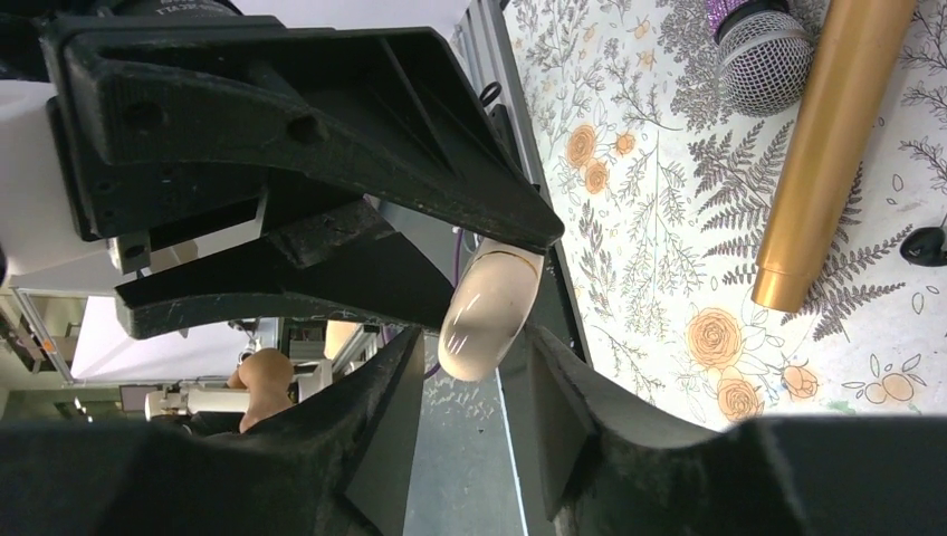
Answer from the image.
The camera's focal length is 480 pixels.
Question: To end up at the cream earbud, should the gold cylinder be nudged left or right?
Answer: left

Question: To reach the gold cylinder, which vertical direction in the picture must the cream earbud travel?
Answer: up

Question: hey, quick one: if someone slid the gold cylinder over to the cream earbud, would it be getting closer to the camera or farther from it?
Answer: closer

